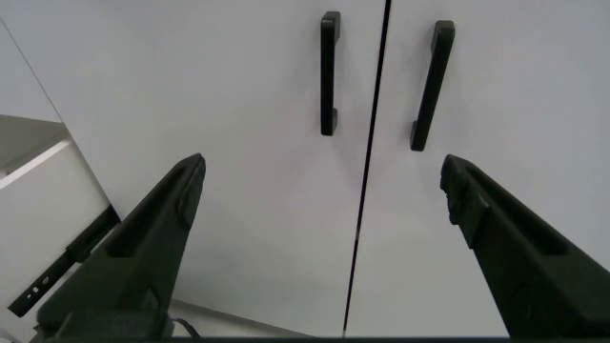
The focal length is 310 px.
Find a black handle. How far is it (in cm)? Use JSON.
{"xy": [443, 34], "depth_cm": 20.7}
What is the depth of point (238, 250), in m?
0.48
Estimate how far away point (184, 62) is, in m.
0.30
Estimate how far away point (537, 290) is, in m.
0.07
